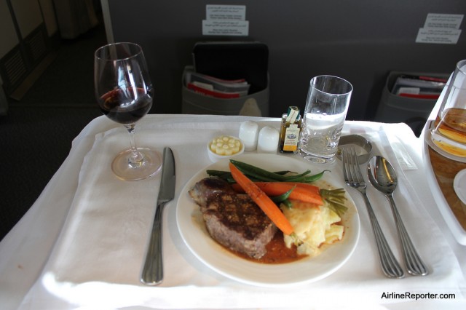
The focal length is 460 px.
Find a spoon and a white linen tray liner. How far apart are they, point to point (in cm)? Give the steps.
Spoon: pixel (387, 188), depth ≈ 60.1 cm
White linen tray liner: pixel (189, 282), depth ≈ 49.1 cm
Difference in the image plane ≈ 26.8 cm
Depth difference = 60.1 - 49.1 = 11.0 cm
Straight-line distance = sqrt(difference in the image plane^2 + depth difference^2) = sqrt(26.8^2 + 11.0^2) = 29.0 cm
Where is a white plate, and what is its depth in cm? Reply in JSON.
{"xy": [255, 268], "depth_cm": 48.9}
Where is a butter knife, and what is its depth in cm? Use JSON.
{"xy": [155, 240], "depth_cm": 52.6}
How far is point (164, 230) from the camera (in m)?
0.54
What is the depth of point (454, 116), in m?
0.64
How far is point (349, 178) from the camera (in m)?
0.61
